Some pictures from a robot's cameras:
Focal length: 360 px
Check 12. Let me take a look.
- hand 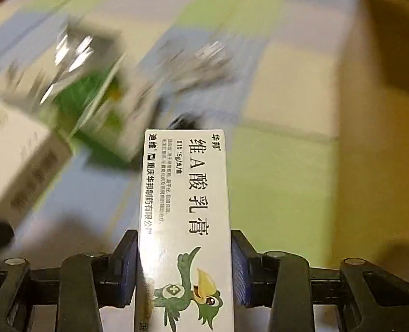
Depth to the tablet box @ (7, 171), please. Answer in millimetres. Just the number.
175
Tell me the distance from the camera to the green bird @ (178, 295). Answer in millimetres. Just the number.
121
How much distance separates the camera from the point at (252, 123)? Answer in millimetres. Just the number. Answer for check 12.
387
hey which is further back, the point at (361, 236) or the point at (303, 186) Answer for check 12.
point at (303, 186)
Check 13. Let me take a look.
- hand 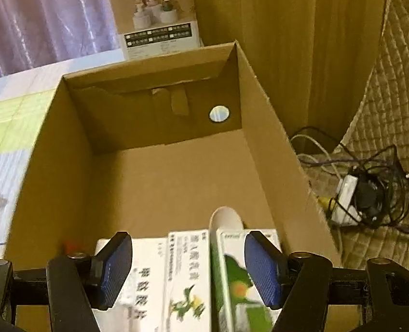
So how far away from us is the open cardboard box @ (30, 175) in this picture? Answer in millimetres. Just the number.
284
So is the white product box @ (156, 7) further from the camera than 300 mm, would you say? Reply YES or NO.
YES
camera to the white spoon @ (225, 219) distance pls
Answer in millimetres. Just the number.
356
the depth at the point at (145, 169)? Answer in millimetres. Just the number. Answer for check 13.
454
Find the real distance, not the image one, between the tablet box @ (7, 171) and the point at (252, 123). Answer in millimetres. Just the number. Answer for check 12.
268
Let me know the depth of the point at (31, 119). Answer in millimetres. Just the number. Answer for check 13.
570
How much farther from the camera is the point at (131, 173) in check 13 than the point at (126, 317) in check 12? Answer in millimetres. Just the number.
218
